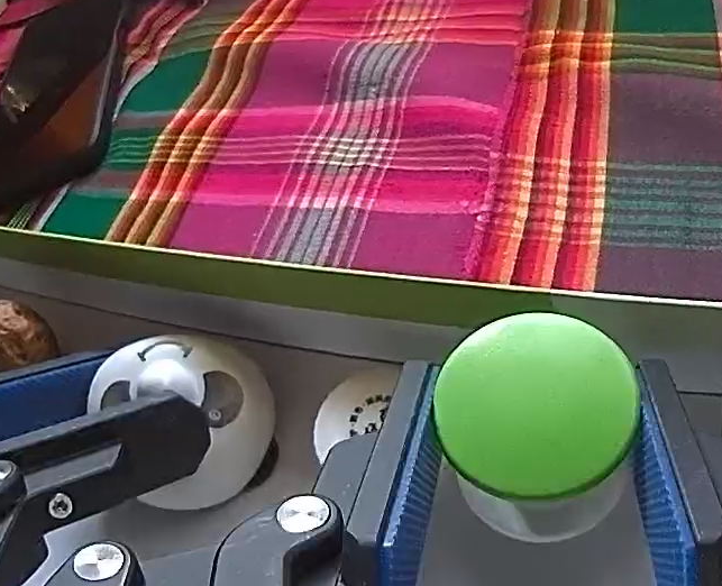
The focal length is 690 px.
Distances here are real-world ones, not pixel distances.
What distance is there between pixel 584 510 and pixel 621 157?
0.11m

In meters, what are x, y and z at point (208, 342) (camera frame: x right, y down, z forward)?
(-0.036, 0.012, 0.158)

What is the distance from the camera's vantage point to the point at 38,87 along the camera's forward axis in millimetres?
289

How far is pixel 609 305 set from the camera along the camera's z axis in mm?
115

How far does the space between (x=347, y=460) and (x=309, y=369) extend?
0.07 m

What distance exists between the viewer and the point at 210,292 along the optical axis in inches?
6.39

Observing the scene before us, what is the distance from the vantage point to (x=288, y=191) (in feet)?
0.68

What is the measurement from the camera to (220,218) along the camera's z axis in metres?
0.21

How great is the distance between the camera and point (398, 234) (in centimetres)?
18.6

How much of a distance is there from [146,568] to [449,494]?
0.07 metres

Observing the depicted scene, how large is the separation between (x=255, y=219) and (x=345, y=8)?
111 millimetres

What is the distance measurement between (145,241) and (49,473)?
110mm

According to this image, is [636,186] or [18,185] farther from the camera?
[18,185]

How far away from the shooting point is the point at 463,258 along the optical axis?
0.17 m

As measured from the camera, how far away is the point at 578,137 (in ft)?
0.61

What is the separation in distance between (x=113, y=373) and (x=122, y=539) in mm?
42

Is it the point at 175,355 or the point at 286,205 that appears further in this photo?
the point at 286,205

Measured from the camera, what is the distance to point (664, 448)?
0.293 feet

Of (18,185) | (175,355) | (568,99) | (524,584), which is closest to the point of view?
(524,584)

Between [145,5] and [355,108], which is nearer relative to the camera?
[355,108]

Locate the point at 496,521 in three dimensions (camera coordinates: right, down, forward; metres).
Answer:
(0.023, 0.042, 0.119)

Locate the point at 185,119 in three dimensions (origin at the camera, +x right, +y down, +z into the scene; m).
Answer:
(-0.067, -0.062, 0.247)

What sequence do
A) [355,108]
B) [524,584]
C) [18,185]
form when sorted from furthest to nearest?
[18,185] > [355,108] > [524,584]
